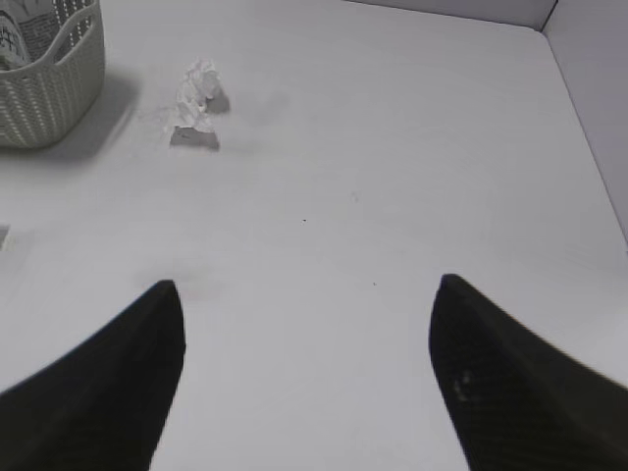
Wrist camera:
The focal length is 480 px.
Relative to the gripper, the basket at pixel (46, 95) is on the left.
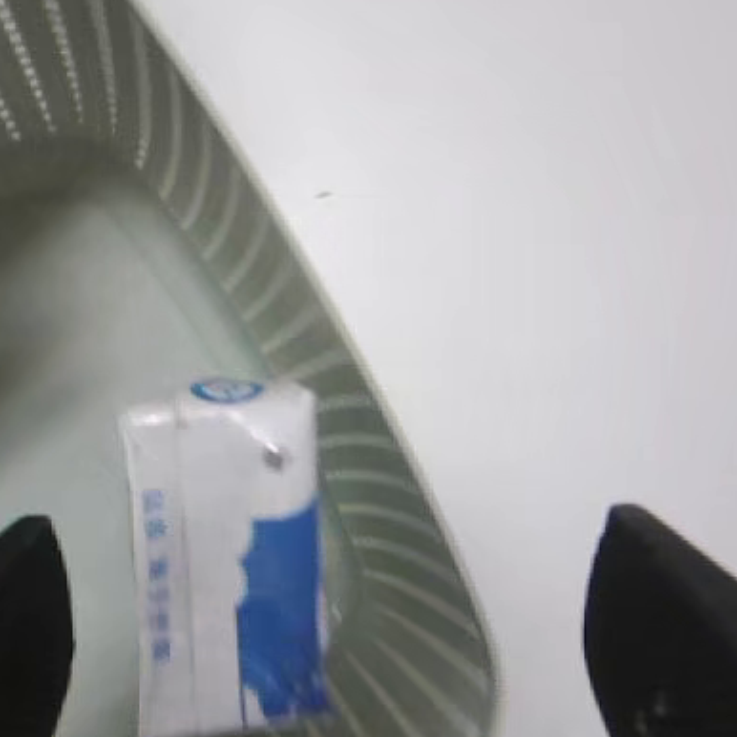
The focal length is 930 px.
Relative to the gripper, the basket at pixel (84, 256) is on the left.
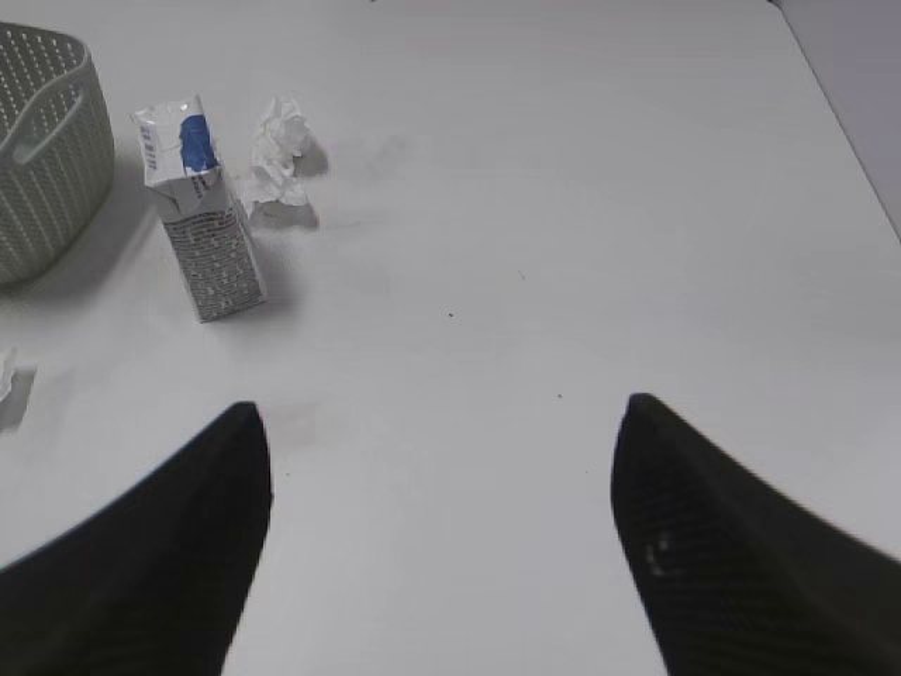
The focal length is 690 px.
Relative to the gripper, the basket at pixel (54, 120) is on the left.
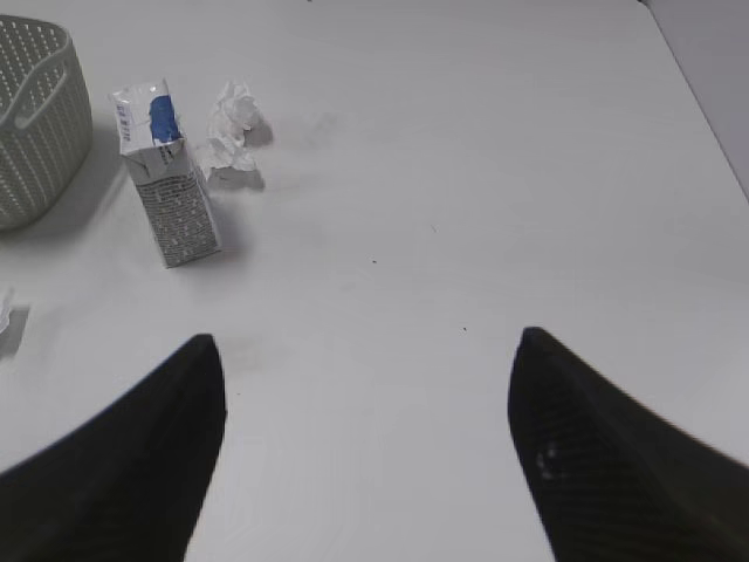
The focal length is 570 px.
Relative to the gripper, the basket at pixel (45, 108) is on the left.
